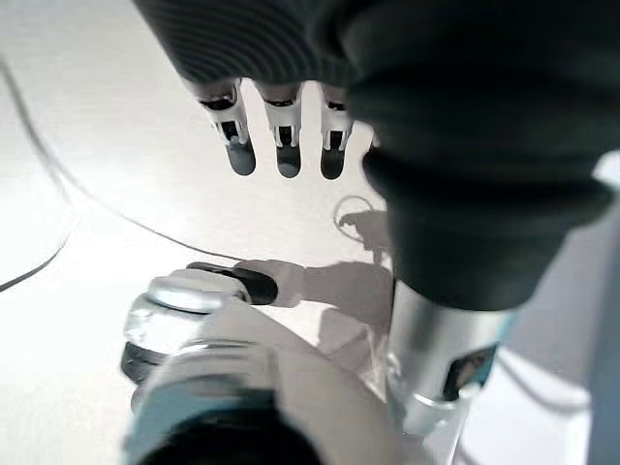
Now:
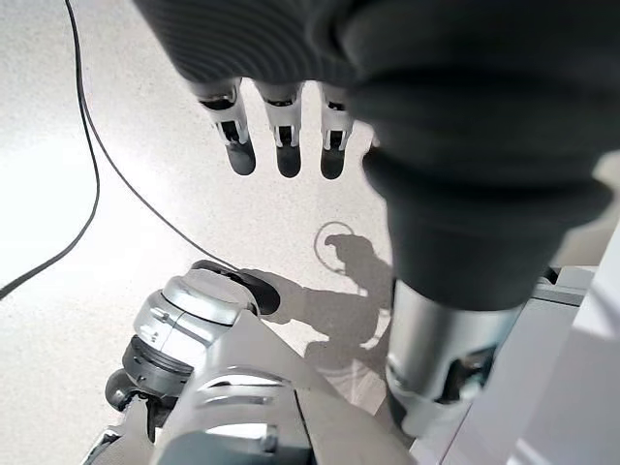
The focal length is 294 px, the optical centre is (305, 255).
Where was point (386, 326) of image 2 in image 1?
hidden
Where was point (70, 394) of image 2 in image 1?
[101, 419]
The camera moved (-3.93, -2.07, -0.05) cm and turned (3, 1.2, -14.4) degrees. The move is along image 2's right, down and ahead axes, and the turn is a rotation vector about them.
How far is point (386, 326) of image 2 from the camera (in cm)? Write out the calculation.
Match in image 1: hidden, so can't triangulate
Estimated depth ≈ 74.8 cm
